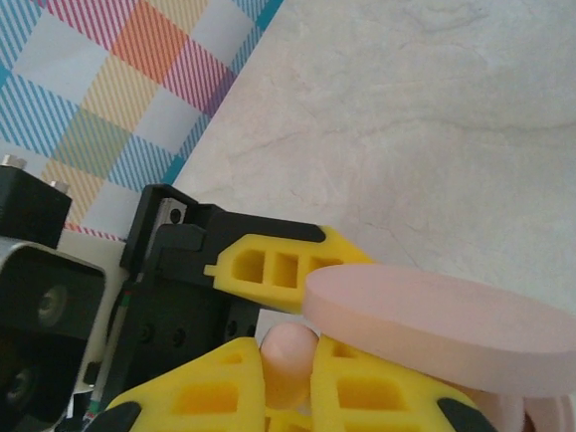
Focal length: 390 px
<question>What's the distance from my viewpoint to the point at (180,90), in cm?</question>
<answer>Around 62.5 cm.</answer>
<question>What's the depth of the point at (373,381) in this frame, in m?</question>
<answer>0.071 m from the camera.</answer>
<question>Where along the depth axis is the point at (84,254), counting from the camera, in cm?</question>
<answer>It's roughly 12.4 cm from the lens.</answer>
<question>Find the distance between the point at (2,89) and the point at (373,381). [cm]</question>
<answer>It's about 58.7 cm.</answer>
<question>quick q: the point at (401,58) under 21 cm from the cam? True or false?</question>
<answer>False</answer>
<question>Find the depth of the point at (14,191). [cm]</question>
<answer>It's about 8.6 cm away.</answer>
